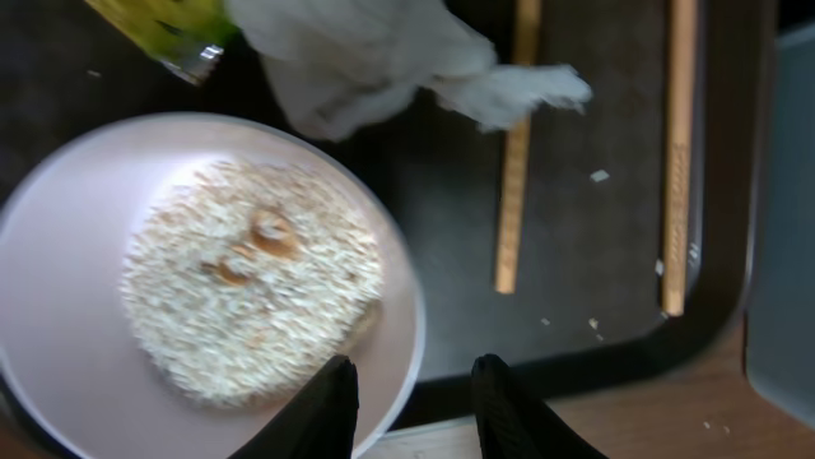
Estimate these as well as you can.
Shifting the gripper to the camera's left: is that moving closer to the rice?
Answer:
yes
With scissors working down from the picture's top, which of the white tissue or the rice do they reach first?
Answer:
the white tissue
